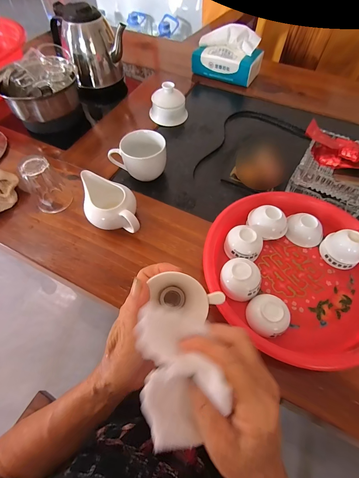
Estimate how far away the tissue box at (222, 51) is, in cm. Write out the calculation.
Opposite edges: (191, 55), (263, 55)
Real size ≈ 17.8 cm
Size in pixels = 263 − 191 = 72 px
Focal length ≈ 250 px
Distance = focal length × real size / size in pixels = 250 × 17.8 / 72 = 61.8 cm
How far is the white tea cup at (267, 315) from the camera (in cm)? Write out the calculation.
Opposite edges: (245, 315), (290, 315)
Real size ≈ 5.7 cm
Size in pixels = 290 − 245 = 45 px
Distance = focal length × real size / size in pixels = 250 × 5.7 / 45 = 31.7 cm
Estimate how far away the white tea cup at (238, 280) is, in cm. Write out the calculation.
Opposite edges: (239, 257), (239, 302)
Real size ≈ 5.9 cm
Size in pixels = 302 − 257 = 45 px
Distance = focal length × real size / size in pixels = 250 × 5.9 / 45 = 32.8 cm
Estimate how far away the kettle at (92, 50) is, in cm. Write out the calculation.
Opposite edges: (88, 3), (88, 97)
Real size ≈ 22.6 cm
Size in pixels = 97 − 3 = 94 px
Distance = focal length × real size / size in pixels = 250 × 22.6 / 94 = 60.1 cm
